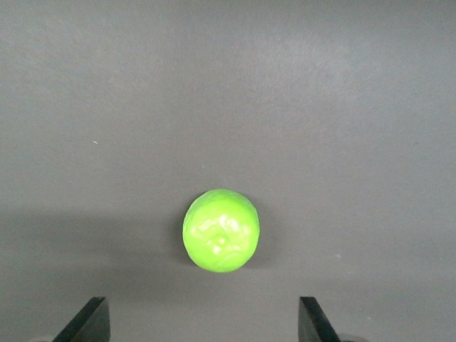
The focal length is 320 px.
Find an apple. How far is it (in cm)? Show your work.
Location: (222, 231)
Edges: (221, 189), (221, 273)
Size in pixels = 273 − 189 = 84 px
True size ≈ 8.0 cm
Depth = focal length × true size ÷ size in pixels = 320 × 8.0 ÷ 84 = 30.5 cm
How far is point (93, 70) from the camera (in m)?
0.325
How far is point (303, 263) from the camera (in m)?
0.364
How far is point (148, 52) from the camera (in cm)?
32.3
